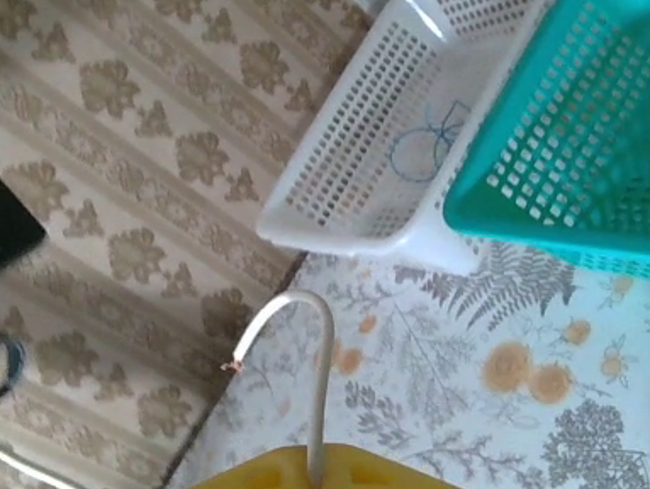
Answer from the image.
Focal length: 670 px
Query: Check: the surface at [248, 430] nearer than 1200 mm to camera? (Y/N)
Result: Y.
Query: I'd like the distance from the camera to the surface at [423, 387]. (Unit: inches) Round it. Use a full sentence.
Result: Looking through the camera, the surface at [423, 387] is about 21 in away.
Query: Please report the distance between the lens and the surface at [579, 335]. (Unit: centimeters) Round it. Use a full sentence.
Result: From the viewpoint of this photo, the surface at [579, 335] is 45 cm away.
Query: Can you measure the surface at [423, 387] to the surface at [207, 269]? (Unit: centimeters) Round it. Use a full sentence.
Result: Measured in 3D, the distance from the surface at [423, 387] to the surface at [207, 269] is 37 cm.
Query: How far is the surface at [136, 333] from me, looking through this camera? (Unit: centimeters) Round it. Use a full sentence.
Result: From where the picture was taken, the surface at [136, 333] is about 78 cm away.
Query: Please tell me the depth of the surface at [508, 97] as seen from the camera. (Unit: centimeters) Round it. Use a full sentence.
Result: The depth of the surface at [508, 97] is 48 cm.
